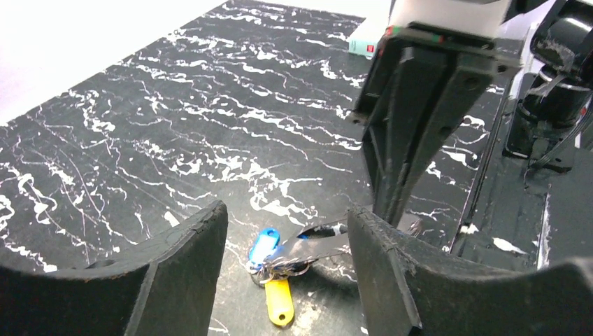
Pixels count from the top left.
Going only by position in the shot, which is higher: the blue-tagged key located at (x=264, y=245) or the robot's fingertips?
the robot's fingertips
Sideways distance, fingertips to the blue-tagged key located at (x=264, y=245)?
0.025 m left
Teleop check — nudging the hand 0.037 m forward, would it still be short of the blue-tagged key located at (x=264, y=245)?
yep
